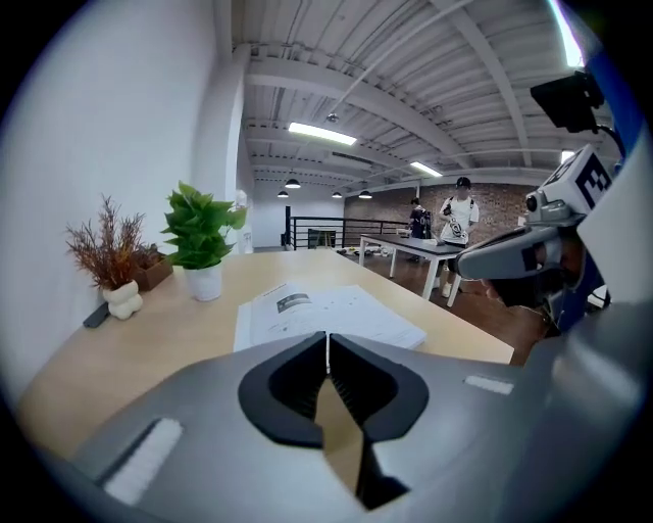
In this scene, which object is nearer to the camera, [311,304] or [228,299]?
[311,304]

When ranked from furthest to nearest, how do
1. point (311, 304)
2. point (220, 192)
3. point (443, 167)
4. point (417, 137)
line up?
point (443, 167), point (417, 137), point (220, 192), point (311, 304)

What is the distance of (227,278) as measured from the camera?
49.8cm

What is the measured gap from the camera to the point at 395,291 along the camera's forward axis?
1.498 ft

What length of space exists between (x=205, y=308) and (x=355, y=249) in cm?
421.9

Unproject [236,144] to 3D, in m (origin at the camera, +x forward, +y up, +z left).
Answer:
(1.305, 1.250, 0.964)

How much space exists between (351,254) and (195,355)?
4.17 m

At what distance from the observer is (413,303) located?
0.38 meters

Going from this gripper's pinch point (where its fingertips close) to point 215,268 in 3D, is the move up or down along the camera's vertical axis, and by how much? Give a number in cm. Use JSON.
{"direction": "up", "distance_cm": 2.9}

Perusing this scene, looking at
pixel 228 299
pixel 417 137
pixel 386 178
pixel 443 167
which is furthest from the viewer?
pixel 386 178

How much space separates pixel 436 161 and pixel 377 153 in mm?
1775

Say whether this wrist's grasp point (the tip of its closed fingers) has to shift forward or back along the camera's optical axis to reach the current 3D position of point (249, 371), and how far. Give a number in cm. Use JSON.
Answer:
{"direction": "back", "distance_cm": 5.7}

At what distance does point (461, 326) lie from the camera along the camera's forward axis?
0.27 m

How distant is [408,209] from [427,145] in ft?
7.71

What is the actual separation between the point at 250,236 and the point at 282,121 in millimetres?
2575

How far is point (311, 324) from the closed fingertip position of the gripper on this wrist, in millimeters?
142

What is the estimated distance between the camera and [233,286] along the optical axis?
1.446 feet

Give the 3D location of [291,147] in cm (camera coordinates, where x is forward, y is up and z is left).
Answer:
(387.3, 327.0, 97.5)

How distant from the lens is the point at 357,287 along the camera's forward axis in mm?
462

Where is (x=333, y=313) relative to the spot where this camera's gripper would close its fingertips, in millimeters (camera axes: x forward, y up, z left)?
(215, -66, -11)

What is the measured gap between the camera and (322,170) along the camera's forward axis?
199.44 inches

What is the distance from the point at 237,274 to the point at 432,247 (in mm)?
1643

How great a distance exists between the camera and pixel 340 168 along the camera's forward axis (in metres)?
5.18

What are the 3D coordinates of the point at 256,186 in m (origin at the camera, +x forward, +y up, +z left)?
(5.117, 2.692, 2.522)

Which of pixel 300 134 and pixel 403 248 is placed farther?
pixel 300 134

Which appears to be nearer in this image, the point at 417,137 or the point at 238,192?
the point at 238,192

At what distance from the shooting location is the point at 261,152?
410.7 centimetres
